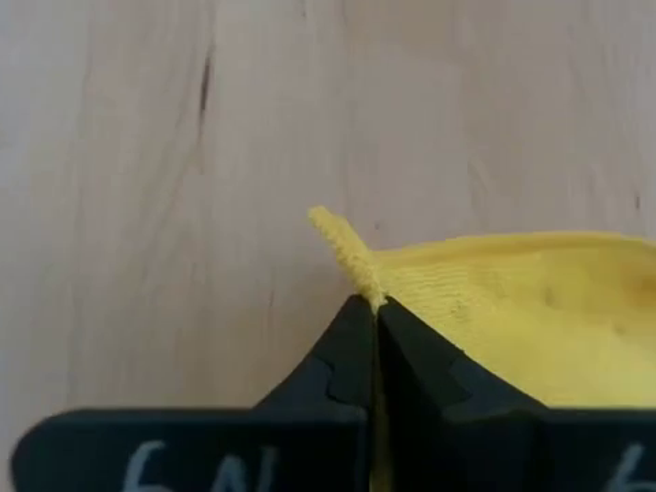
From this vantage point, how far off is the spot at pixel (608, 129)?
17.2 cm
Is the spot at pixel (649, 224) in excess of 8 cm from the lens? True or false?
True
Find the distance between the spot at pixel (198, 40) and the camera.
17.0 cm
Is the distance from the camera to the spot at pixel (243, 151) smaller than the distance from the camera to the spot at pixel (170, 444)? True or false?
False
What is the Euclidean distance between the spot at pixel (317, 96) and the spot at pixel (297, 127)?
1.5 cm
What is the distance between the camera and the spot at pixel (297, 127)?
16.6 cm
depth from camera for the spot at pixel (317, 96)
16.8 cm
